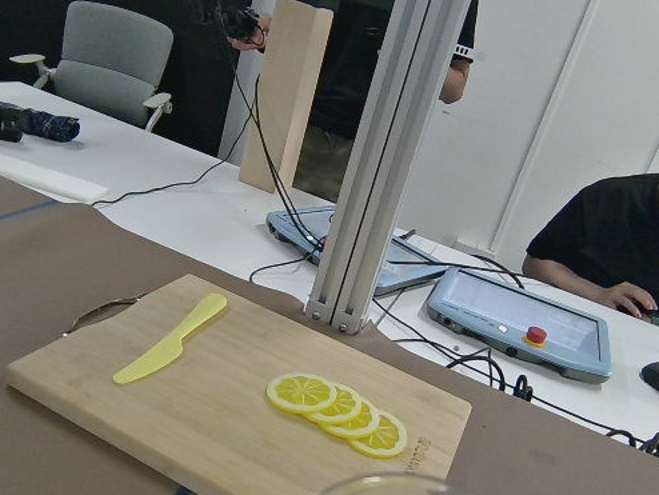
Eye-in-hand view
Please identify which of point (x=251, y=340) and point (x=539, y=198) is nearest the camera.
That's point (x=251, y=340).
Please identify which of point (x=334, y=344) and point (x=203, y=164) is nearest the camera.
That's point (x=334, y=344).
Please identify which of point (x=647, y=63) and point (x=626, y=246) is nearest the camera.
That's point (x=626, y=246).
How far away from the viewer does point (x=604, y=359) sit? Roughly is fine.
Around 96 centimetres.
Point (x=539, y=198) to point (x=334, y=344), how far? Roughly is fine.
Close to 203 centimetres.
